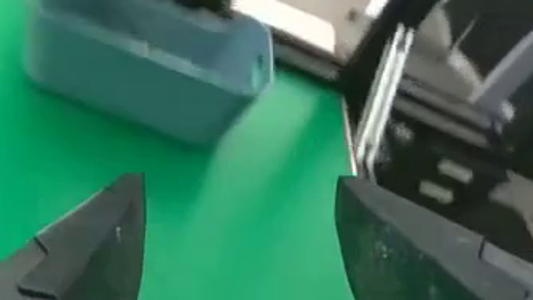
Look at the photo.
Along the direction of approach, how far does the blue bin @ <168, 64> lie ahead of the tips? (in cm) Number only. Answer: 27.1
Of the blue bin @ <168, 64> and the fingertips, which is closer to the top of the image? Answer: the blue bin @ <168, 64>
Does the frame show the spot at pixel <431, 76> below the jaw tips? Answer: no
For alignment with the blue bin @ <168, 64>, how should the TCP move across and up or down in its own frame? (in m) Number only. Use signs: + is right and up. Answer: -0.032, -0.045
